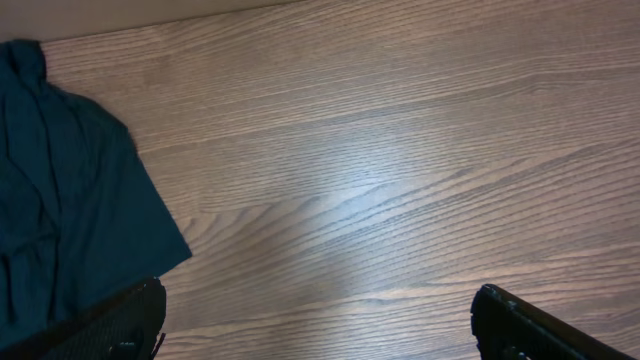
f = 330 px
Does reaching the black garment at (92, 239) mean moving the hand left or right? left
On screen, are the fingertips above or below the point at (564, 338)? above
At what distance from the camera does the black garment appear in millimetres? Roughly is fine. 366 mm
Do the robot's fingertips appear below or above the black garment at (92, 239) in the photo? below
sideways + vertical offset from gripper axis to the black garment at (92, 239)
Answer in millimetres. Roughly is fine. left: 260 mm and down: 149 mm
